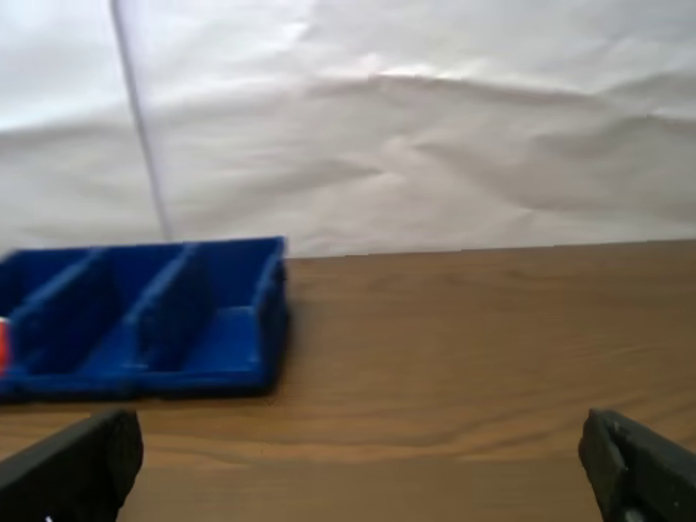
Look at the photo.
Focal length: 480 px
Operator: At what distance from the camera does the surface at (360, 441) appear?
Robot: Roughly 34.0 centimetres.
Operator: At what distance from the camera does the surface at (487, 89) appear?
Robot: Roughly 53.1 centimetres.
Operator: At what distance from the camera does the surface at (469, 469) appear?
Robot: Roughly 30.9 centimetres.
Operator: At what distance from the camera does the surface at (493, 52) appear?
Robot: Roughly 51.5 centimetres.
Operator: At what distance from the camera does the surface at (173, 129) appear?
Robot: Roughly 55.8 centimetres.
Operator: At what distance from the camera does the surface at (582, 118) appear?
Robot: Roughly 54.3 centimetres.
